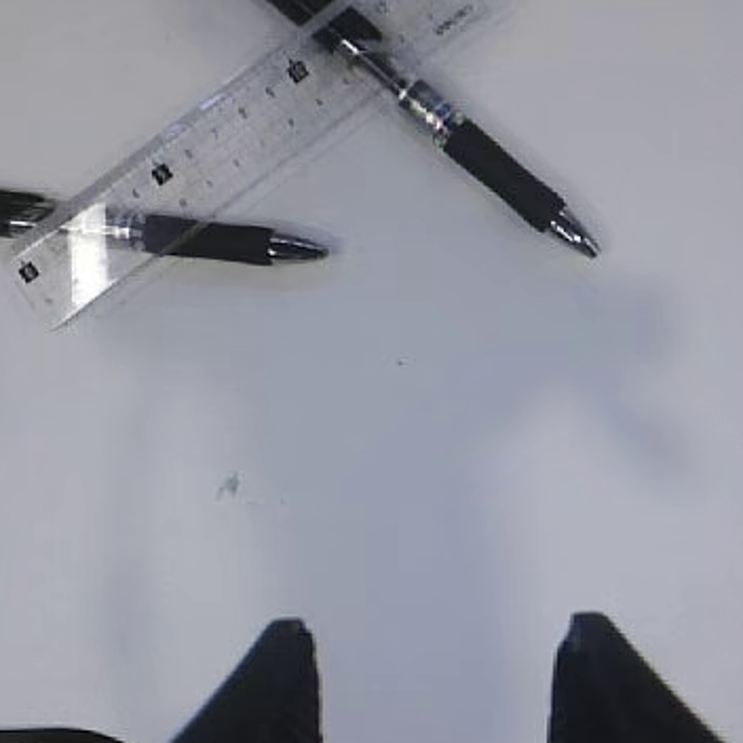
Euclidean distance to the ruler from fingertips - 222mm.
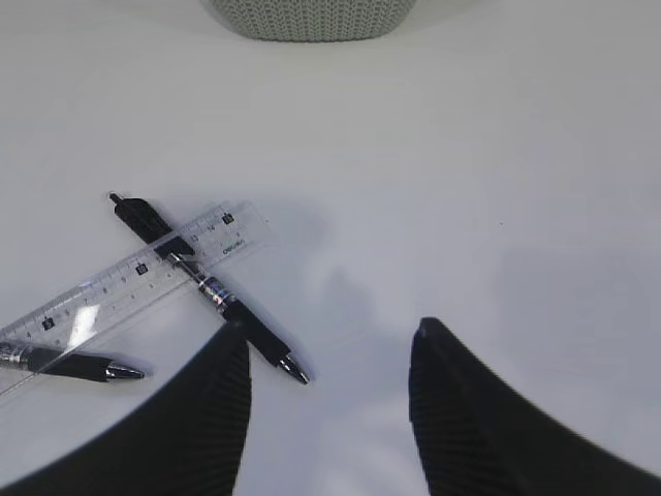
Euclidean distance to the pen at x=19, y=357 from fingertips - 195mm.
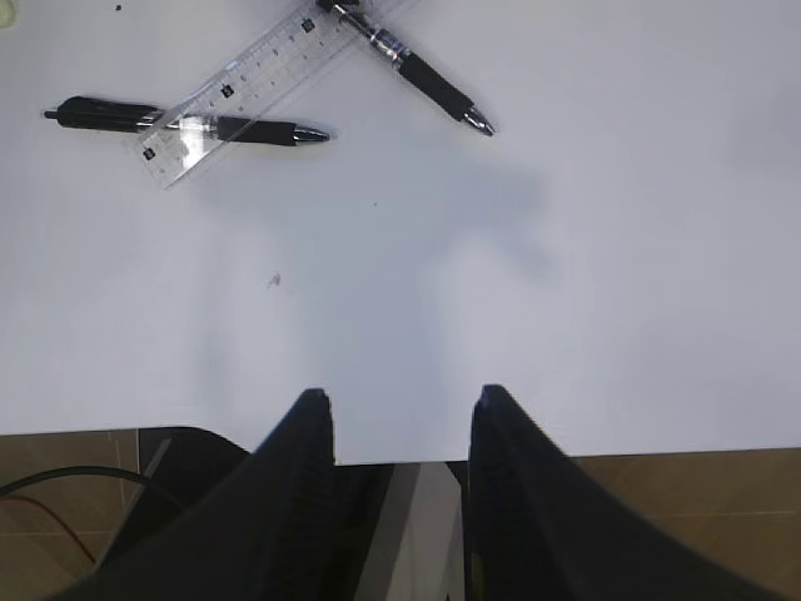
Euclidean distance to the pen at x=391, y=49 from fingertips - 212mm.
